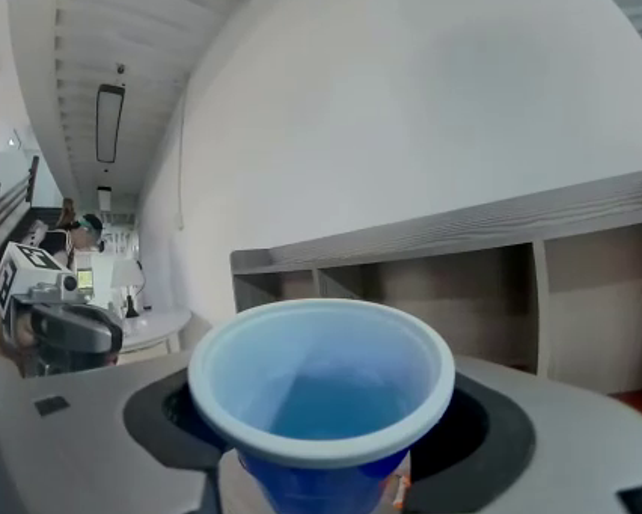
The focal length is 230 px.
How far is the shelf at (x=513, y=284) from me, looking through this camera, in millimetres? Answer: 289 millimetres
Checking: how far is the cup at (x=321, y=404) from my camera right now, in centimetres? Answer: 11 centimetres
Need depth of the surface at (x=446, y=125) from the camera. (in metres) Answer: 0.33 metres
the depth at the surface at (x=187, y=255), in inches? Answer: 53 inches
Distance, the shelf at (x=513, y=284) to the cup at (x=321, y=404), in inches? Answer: 14 inches
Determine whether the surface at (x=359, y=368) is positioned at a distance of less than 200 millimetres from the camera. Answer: Yes
